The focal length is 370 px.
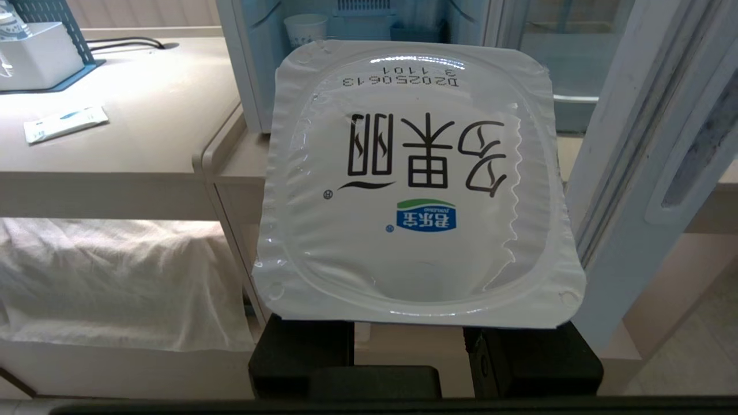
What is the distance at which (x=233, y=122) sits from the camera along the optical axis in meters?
0.609

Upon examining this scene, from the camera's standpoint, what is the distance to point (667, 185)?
18.2 cm

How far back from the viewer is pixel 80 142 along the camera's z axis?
62.6cm

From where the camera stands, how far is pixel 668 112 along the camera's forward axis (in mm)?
162

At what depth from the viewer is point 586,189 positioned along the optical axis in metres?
0.208

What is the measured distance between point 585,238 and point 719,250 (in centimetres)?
63.4

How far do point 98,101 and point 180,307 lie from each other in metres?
0.481

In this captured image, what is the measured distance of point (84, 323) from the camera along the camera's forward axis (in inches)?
36.32

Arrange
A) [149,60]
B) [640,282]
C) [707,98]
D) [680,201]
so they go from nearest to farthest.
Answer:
[707,98], [680,201], [640,282], [149,60]

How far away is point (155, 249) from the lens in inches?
34.01

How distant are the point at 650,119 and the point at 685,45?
0.104ft

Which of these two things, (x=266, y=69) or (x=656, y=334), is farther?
(x=656, y=334)

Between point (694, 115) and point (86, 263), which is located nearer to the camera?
point (694, 115)

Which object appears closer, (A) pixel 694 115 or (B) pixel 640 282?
(A) pixel 694 115

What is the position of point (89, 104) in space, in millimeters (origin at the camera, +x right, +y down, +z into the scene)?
(-563, -205, 746)

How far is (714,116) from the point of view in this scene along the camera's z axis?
0.159 m

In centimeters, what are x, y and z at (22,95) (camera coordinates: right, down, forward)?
(-73.8, -23.7, 79.1)

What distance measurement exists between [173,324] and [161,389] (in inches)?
13.87

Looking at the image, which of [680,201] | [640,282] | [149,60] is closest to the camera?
[680,201]

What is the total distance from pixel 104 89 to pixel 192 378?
0.767 meters

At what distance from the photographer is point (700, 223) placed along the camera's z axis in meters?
0.558

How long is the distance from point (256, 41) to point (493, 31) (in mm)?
325

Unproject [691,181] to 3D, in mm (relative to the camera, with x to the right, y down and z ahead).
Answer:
(156, -12, 179)
